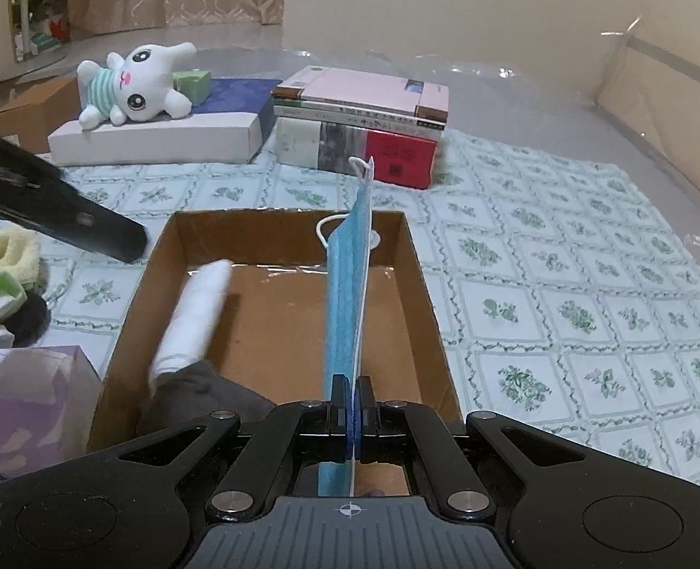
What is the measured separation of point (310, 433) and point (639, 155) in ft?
4.003

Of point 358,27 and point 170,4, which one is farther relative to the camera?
point 170,4

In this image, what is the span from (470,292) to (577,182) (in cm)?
42.9

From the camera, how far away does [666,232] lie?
56.9cm

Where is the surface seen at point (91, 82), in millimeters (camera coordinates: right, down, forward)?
(-389, -306, 460)

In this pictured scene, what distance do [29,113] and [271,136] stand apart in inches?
18.08

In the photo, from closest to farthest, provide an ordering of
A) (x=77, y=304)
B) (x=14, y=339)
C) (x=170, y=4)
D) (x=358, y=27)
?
(x=14, y=339) < (x=77, y=304) < (x=358, y=27) < (x=170, y=4)

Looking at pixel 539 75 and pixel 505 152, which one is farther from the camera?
pixel 539 75

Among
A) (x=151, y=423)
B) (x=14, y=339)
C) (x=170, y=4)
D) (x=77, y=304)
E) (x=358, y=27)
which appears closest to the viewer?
(x=151, y=423)

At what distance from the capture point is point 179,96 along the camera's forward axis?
0.498 metres

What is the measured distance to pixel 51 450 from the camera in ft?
0.552

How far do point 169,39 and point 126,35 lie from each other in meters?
0.457

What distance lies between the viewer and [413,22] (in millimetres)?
1121

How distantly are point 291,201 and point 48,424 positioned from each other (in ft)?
1.155

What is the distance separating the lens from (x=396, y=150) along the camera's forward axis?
50.6cm

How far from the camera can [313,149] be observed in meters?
0.527

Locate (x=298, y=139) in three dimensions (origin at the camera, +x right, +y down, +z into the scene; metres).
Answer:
(-0.071, -0.197, 0.523)

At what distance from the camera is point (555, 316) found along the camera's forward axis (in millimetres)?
380

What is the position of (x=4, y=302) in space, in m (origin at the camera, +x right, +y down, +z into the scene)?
(-0.301, 0.015, 0.254)

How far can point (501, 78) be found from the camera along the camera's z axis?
1092 millimetres

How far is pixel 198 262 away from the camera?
0.370m

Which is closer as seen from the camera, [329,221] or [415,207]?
[329,221]

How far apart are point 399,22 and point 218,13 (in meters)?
1.112
